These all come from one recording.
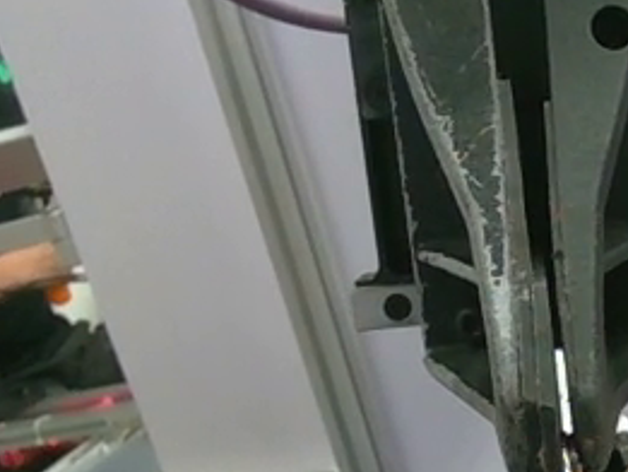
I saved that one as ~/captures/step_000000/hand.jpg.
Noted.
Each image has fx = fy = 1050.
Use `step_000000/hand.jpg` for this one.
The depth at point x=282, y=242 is 817 mm.
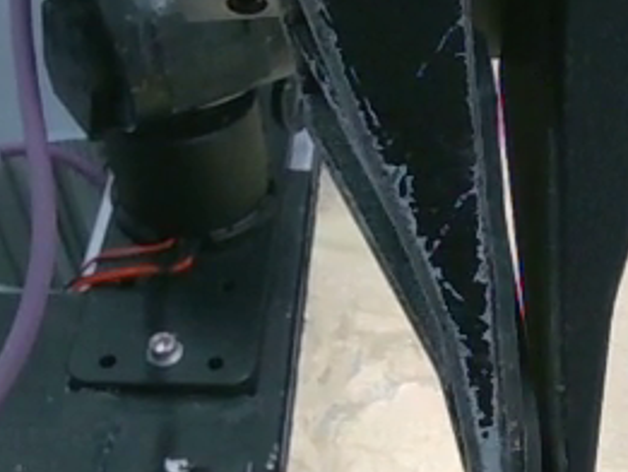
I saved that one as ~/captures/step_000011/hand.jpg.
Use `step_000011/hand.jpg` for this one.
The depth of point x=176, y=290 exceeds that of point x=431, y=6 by 342 mm.
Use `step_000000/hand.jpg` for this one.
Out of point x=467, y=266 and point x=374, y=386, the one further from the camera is point x=374, y=386.
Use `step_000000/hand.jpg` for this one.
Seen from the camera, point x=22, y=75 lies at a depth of 1018 mm.
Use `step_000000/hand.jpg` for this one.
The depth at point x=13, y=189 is 1266 mm.
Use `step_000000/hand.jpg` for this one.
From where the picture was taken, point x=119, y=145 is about 993 mm away.
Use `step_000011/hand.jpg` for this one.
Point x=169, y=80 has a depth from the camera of 377 mm.
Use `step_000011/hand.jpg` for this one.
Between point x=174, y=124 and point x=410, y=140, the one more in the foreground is point x=410, y=140.
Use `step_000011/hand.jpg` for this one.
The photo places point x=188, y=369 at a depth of 418 mm.
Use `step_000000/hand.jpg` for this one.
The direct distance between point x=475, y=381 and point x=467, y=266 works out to 22 mm.
